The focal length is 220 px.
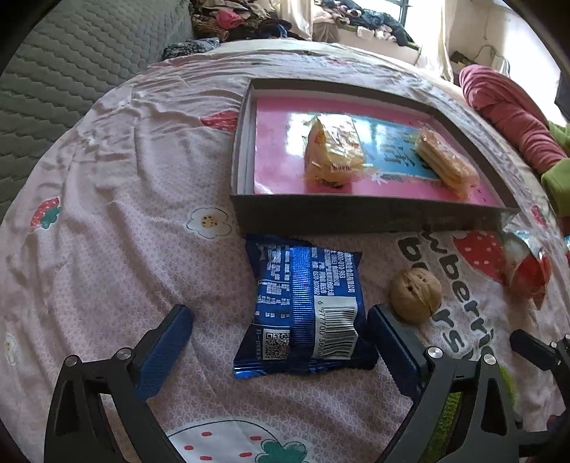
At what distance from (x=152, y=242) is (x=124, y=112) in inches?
12.98

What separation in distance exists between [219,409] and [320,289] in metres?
0.080

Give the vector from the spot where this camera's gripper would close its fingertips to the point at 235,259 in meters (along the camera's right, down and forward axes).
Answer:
(-0.028, -0.025, 0.002)

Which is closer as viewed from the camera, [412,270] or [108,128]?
[412,270]

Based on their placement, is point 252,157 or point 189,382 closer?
point 189,382

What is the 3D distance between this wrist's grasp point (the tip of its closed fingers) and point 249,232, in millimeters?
48

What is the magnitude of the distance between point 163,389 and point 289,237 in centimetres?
12.0

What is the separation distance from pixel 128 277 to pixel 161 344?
0.066 metres

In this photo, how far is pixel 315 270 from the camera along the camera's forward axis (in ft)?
0.358

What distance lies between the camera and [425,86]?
1.510 feet

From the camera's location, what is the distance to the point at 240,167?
5.65 inches

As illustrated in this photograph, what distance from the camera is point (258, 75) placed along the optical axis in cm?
32.3

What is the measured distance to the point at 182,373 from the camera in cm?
9.1

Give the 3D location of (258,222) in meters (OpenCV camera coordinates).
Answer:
(-0.014, -0.012, 0.135)

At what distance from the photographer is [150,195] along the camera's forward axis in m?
0.158

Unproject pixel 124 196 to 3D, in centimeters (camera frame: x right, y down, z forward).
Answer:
(-13.9, -4.2, 15.6)

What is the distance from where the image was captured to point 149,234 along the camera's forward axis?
136 millimetres

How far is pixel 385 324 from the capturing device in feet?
0.301

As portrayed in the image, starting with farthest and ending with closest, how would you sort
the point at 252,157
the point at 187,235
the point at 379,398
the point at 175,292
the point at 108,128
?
the point at 108,128 > the point at 252,157 > the point at 187,235 > the point at 175,292 > the point at 379,398

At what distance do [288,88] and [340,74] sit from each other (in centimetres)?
21.5

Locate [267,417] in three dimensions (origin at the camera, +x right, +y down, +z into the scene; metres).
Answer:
(-0.007, 0.084, 0.082)

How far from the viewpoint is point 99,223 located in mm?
138

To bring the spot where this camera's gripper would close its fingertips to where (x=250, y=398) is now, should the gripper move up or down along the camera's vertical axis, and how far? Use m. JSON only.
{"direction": "down", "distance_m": 0.041}

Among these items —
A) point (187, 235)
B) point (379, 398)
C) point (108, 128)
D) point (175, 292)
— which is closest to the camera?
point (379, 398)

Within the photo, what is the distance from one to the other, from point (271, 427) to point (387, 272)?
0.380 feet

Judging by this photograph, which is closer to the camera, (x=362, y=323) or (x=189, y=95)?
(x=362, y=323)

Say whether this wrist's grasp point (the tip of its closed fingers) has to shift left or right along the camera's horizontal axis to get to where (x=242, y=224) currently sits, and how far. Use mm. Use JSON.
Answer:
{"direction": "left", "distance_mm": 24}
